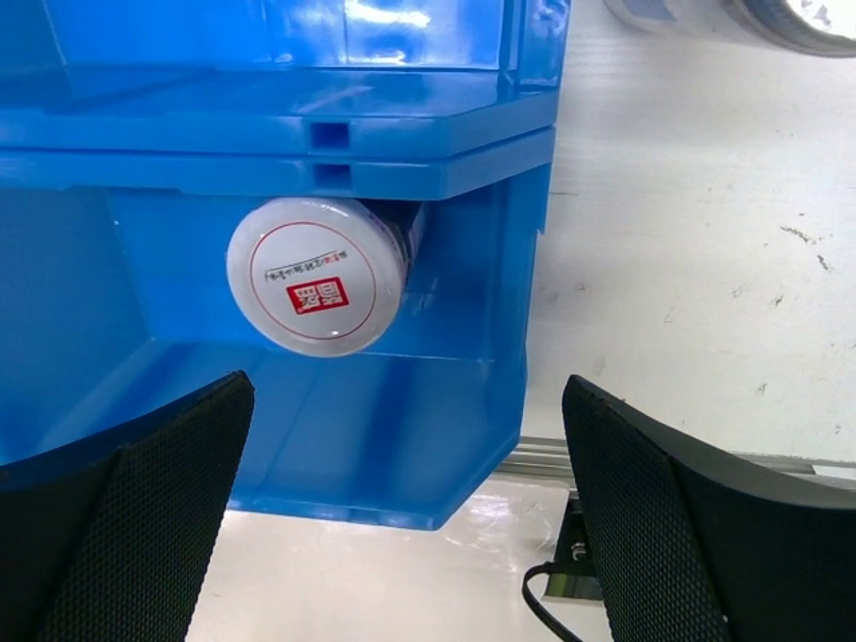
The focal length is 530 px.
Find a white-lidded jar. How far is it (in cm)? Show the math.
Position in the image: (316, 266)
Edges: (228, 273), (406, 280)
Span in pixels = sqrt((406 - 228)**2 + (280 - 273)**2) = 178 px
True span ~ 6.2 cm
Distance = focal length * true span / span in pixels = 530 * 6.2 / 178 = 18.5 cm
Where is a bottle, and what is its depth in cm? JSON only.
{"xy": [819, 27], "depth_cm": 8.7}
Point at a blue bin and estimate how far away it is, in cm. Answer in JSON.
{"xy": [158, 117], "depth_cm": 14.5}
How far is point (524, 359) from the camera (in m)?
0.242
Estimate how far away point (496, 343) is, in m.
0.244
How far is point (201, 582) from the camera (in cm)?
11.8
